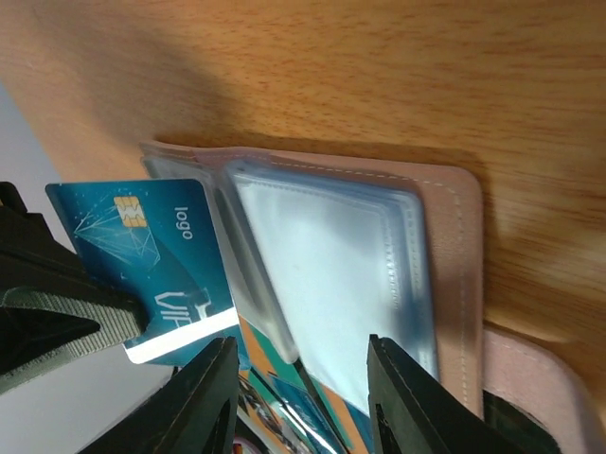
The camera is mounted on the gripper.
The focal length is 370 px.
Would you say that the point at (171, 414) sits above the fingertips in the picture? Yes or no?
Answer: No.
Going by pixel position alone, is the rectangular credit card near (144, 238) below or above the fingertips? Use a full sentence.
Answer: In the photo, the rectangular credit card near (144, 238) is above the fingertips.
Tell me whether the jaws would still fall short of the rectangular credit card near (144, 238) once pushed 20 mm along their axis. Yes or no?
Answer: Yes.
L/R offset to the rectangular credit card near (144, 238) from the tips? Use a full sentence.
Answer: The sideways correction needed to align the end effector with the rectangular credit card near (144, 238) is 52 mm to the left.
